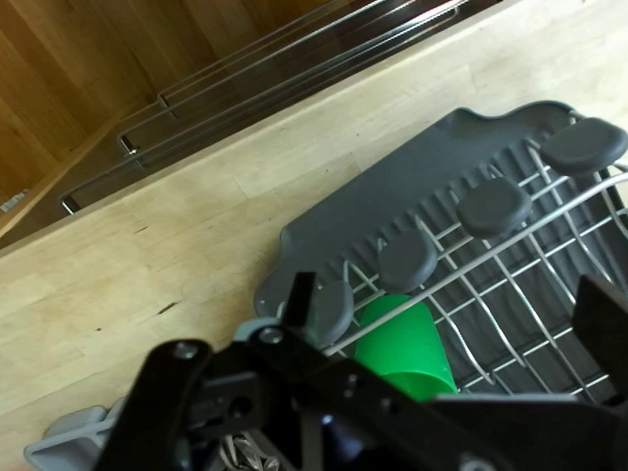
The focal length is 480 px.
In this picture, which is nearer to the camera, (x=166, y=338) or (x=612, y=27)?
(x=612, y=27)

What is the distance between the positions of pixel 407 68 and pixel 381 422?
0.999ft

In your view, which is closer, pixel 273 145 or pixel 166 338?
pixel 273 145

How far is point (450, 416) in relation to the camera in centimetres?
8.7

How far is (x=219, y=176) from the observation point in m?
0.38

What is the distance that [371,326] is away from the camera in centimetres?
31.8

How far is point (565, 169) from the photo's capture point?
0.808ft

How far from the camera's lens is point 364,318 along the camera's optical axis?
1.240 feet

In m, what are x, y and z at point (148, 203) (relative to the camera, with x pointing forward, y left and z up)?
(0.389, 0.129, 0.025)

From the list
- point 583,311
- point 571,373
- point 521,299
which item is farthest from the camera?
point 571,373

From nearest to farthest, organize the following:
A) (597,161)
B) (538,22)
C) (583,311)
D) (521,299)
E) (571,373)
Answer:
(583,311) < (597,161) < (538,22) < (521,299) < (571,373)

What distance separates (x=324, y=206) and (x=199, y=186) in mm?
99

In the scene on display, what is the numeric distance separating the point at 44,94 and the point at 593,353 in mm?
1386

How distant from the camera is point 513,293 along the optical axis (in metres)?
0.41

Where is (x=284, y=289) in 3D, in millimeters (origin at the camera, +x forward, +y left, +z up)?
(403, 24, -45)

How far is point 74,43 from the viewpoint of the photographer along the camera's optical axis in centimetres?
118.4

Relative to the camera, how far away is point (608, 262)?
0.39 meters

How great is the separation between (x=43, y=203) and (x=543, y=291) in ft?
2.02

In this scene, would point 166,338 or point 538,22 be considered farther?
point 166,338

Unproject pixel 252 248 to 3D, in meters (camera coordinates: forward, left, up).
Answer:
(0.414, 0.051, -0.011)

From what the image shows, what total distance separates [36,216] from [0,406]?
21.8 centimetres

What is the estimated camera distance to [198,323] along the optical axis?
45.4 centimetres

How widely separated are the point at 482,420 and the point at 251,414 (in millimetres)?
55
